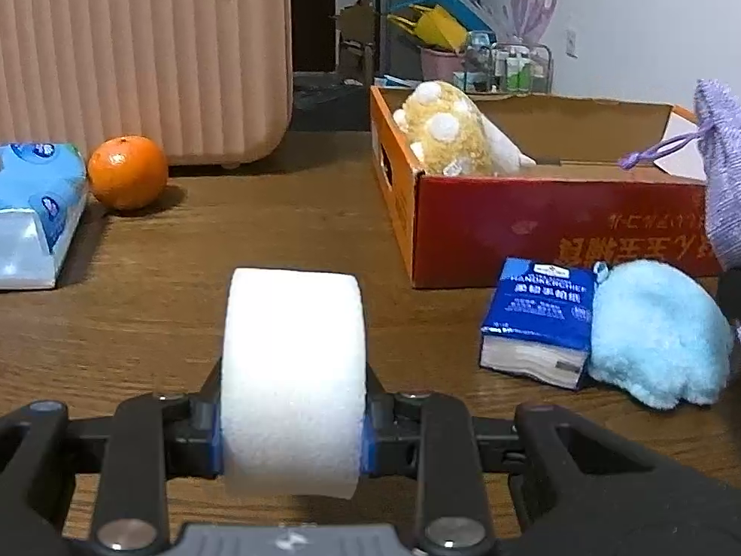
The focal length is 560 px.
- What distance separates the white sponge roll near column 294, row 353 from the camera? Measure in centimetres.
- 11.3 cm
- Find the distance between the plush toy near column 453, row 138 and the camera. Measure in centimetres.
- 35.1 cm
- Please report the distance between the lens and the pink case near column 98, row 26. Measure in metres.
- 0.427 m
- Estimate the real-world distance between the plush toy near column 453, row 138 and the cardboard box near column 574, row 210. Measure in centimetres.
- 9.5 cm
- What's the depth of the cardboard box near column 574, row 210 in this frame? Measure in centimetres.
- 29.0 cm
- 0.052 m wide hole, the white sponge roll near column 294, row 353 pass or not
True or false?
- true
